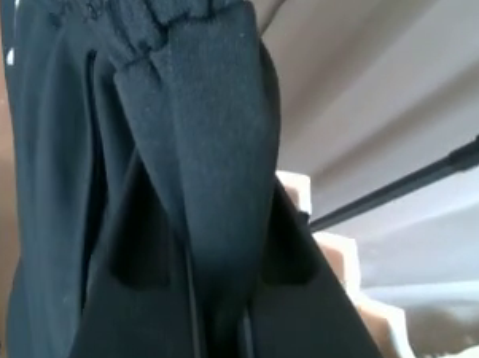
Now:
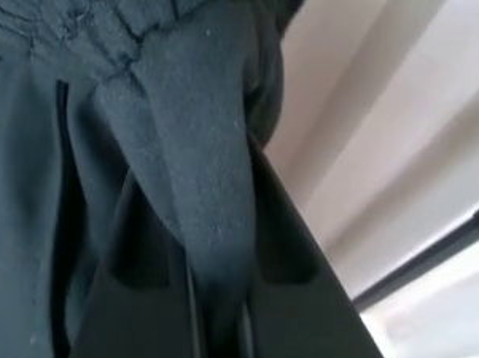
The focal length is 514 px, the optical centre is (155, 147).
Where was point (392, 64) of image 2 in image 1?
[423, 5]
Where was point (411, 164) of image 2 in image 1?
[419, 104]
